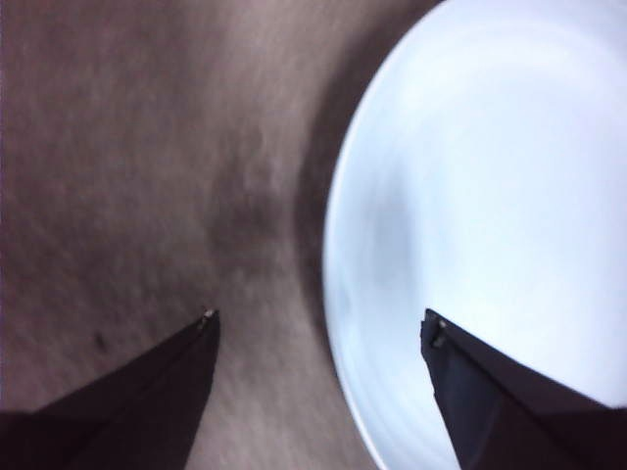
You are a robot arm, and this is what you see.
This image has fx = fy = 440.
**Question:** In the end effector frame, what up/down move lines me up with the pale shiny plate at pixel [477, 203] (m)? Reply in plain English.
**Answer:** A correction of 0.023 m up.

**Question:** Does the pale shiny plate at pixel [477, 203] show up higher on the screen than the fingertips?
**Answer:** Yes.

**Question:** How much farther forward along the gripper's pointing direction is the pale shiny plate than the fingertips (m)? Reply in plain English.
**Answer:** Approximately 0.058 m.

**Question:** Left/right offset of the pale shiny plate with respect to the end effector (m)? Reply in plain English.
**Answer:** Roughly 0.058 m to the right.

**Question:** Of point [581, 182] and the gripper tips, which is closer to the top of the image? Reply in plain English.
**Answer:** Point [581, 182] is closer to the top edge than the gripper tips.

